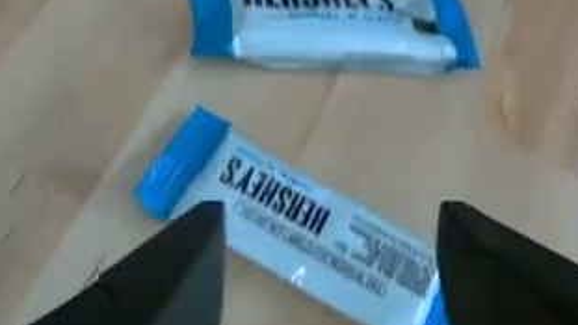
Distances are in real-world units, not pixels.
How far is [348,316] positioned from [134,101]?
0.276 ft

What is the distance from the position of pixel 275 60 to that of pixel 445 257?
98 mm

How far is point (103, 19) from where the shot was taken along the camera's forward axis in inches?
7.16

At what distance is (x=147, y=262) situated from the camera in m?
0.081

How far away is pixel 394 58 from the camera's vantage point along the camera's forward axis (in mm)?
190

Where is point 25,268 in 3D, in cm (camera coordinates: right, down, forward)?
(-6.5, 2.6, 14.9)

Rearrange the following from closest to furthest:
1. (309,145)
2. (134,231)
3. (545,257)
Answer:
(545,257)
(134,231)
(309,145)

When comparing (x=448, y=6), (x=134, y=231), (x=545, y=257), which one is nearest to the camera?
(x=545, y=257)

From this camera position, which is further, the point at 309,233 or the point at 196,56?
the point at 196,56

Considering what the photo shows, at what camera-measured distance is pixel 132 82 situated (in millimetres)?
176

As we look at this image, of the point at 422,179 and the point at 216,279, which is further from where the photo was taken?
the point at 422,179

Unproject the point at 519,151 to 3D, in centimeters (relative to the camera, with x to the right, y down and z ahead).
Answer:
(7.5, -0.4, 19.6)

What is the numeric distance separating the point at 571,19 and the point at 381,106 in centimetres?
9.2

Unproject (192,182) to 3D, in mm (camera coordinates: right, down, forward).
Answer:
(-26, 5, 162)

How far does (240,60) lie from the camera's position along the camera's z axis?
186 millimetres

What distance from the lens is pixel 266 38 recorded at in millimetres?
179

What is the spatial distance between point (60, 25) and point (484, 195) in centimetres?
13.7

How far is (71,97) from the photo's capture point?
0.557 ft

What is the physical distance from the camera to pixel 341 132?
184 mm

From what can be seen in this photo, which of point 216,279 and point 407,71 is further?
point 407,71

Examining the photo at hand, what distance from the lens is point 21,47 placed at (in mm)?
172

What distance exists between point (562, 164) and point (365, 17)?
0.263ft

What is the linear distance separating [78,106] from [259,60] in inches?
2.12
